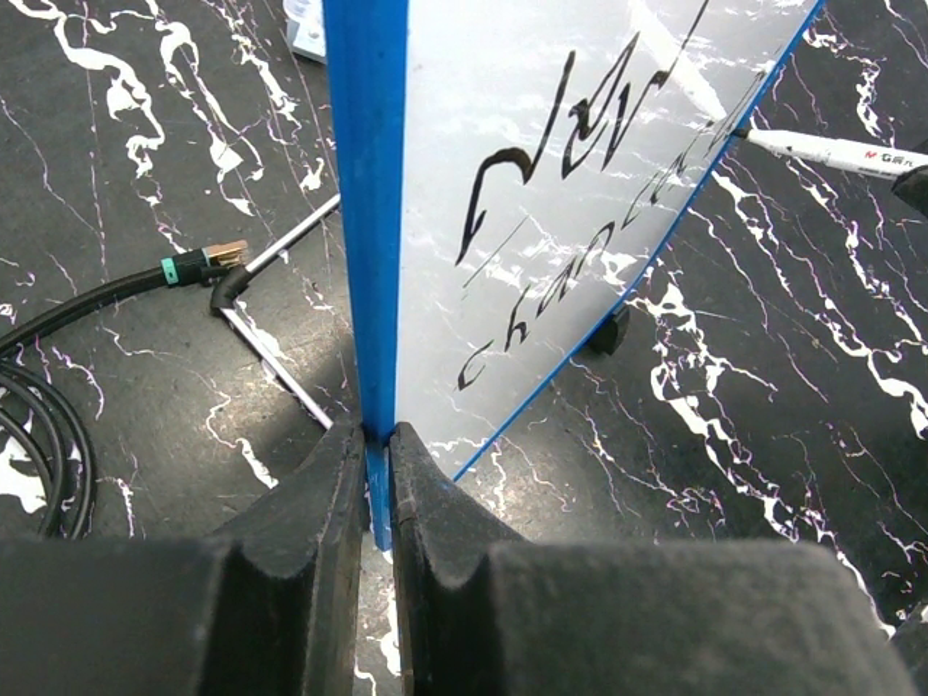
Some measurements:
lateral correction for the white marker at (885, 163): 18.1 cm right.
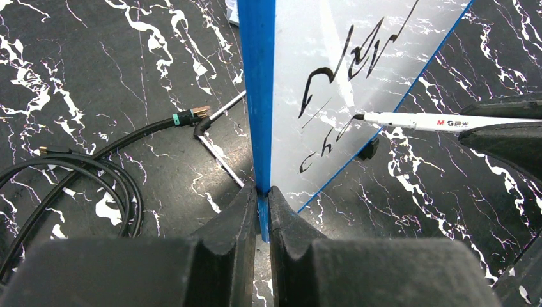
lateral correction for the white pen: 9.9 cm right.
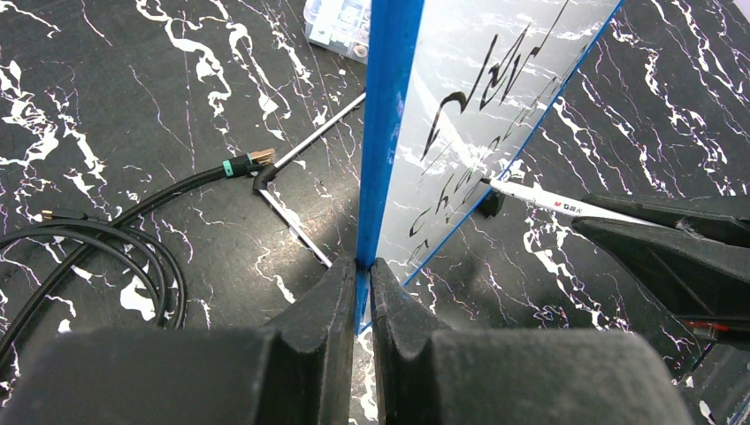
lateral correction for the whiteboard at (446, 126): 2.4 cm right.
